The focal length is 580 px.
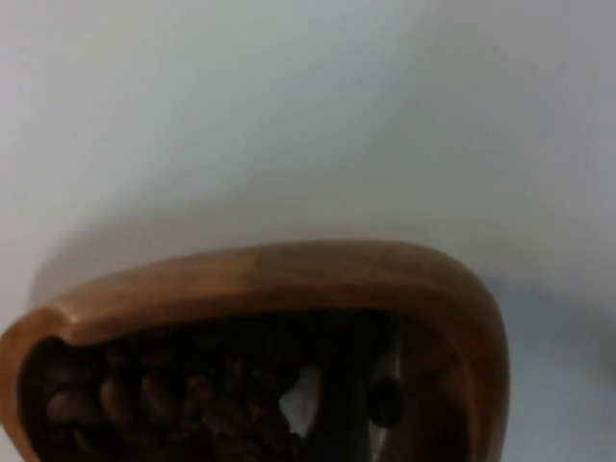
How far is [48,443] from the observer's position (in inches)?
4.39

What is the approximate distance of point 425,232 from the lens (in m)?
0.123

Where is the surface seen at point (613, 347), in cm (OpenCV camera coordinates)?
(6.7, 2.2, 12.9)

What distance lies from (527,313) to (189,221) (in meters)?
0.075

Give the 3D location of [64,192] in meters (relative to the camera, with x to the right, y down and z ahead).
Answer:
(-0.050, -0.011, 0.122)

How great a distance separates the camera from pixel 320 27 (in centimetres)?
11.4

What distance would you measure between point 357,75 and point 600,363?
82mm

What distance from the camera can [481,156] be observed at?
12.0cm

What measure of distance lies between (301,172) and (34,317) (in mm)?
57

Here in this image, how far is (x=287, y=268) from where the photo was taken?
99mm

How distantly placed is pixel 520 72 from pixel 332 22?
0.125 ft

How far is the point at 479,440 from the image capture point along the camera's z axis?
0.103 metres

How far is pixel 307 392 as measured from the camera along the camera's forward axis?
0.125m

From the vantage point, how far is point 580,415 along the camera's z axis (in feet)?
0.435
